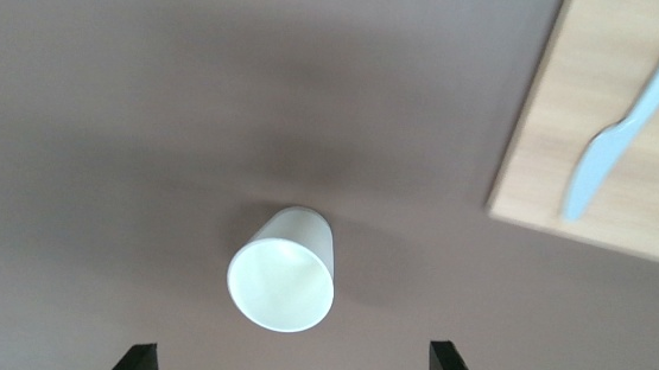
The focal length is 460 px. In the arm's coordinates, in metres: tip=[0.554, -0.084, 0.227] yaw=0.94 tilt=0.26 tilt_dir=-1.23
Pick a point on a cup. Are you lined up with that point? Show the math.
Cup: at (280, 272)
Going straight down, the gripper lands at: (349, 166)
Gap right in the picture ≈ -0.056 m
Gap up in the picture ≈ -0.088 m
Picture right, in the arm's axes = (cos(yaw), sin(yaw)) = (cos(0.94), sin(0.94)) = (0.590, 0.808)
Picture up, in the arm's axes = (-sin(yaw), cos(yaw)) = (-0.808, 0.590)
Move = gap right × picture right + gap up × picture up = -0.056 × (0.590, 0.808) + (-0.088) × (-0.808, 0.590) = (0.038, -0.097) m
Goal = tip + move = (0.554, -0.084) + (0.038, -0.097) = (0.592, -0.181) m
Length of the move = √(0.038² + (-0.097)²) = 0.104 m
Lined up (within 0.02 m)? 0.104 ≥ 0.02, so no
